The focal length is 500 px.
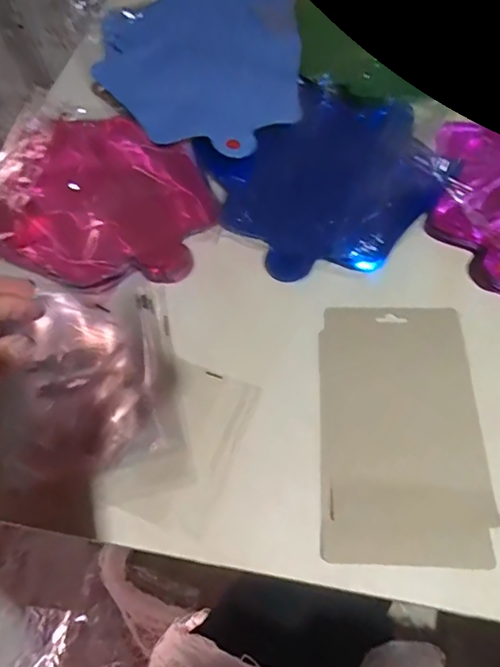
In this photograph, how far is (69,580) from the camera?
3.482ft

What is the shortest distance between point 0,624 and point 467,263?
115.5 cm

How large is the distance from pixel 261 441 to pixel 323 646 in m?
0.246

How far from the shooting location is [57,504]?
358 mm

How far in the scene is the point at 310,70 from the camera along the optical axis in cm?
59.6

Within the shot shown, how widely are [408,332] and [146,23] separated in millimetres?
520

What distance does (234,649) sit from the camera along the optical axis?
48.4 cm

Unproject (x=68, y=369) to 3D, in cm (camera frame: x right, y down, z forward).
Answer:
(-15.1, 3.0, 42.1)

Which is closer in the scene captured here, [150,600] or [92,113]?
[92,113]

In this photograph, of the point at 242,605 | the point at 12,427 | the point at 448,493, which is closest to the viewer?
the point at 448,493

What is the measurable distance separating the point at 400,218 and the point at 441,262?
5.9 cm

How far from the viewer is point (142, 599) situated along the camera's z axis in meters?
1.040

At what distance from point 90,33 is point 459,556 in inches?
28.81

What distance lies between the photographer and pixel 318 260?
0.457 metres

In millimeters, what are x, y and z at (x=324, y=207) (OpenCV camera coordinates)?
(69, -117, 464)

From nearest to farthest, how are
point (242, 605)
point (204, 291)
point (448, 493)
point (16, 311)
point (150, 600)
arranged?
1. point (16, 311)
2. point (448, 493)
3. point (204, 291)
4. point (242, 605)
5. point (150, 600)

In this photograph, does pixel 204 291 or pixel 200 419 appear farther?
pixel 204 291

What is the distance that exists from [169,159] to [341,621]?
0.484 m

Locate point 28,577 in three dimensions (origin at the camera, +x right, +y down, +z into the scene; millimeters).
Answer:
(-478, 528, 1088)

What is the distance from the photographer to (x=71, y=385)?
41.8cm

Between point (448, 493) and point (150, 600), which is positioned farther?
point (150, 600)

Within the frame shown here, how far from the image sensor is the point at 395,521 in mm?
345

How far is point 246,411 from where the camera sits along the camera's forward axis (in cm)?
39.0
